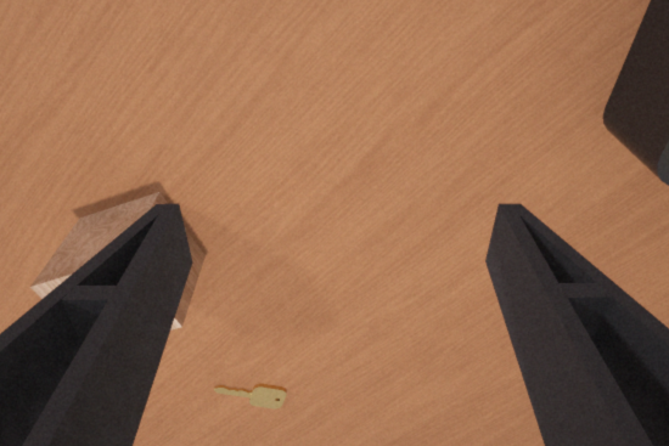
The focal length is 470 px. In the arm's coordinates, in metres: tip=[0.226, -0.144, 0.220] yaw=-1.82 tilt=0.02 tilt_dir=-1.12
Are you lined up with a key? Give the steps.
Key: at (258, 394)
Spot straight below the gripper: (335, 26)
Error right in the picture ≈ -0.059 m
Error up in the picture ≈ -0.282 m
Picture right, in the arm's axes = (cos(yaw), sin(yaw)) = (cos(-1.82), sin(-1.82)) = (-0.247, -0.969)
Picture up, in the arm's axes = (-sin(yaw), cos(yaw)) = (0.969, -0.247)
Move = error right · picture right + error up · picture up = -0.059 · (-0.247, -0.969) + (-0.282) · (0.969, -0.247) = (-0.259, 0.127) m
Goal = tip + move = (0.226, -0.144) + (-0.259, 0.127) = (-0.033, -0.017) m
Distance to move = √((-0.259)² + 0.127²) = 0.288 m
Lined up (within 0.02 m)? 0.288 ≥ 0.02, so no
